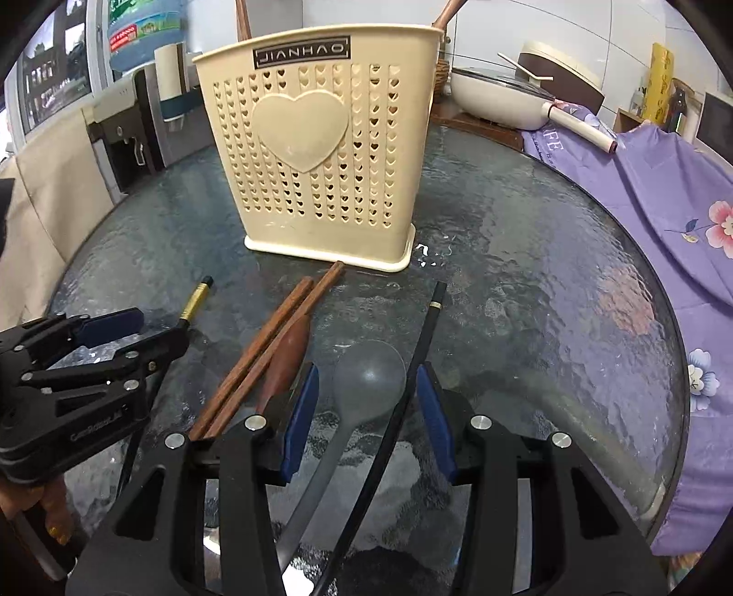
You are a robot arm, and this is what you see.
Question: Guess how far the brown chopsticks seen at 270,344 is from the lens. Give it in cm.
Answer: 15 cm

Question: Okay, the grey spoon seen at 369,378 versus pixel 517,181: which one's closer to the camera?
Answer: the grey spoon seen at 369,378

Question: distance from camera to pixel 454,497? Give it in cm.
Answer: 10 cm

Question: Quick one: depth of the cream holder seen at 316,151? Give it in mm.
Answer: 140 mm

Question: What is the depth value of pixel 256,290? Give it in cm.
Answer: 19 cm

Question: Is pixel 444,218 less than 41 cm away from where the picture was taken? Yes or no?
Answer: yes

